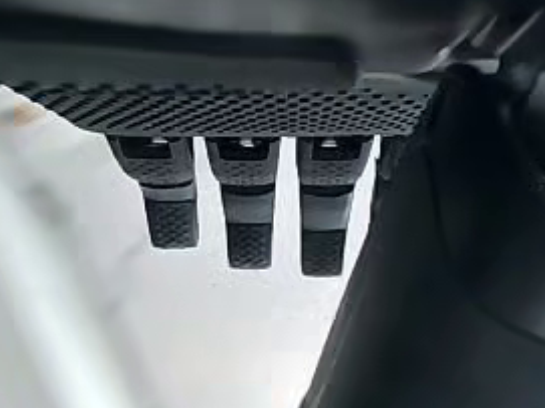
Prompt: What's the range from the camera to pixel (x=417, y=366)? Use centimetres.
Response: 6.5 cm.

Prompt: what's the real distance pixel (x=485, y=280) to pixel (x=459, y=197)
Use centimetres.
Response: It comes to 0.9 cm.

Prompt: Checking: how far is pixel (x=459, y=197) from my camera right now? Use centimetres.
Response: Around 6.0 cm.

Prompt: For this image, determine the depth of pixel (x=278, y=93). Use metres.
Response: 0.076 m.

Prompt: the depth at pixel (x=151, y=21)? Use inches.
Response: That's 2.3 in.

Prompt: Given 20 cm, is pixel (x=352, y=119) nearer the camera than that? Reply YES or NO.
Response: YES

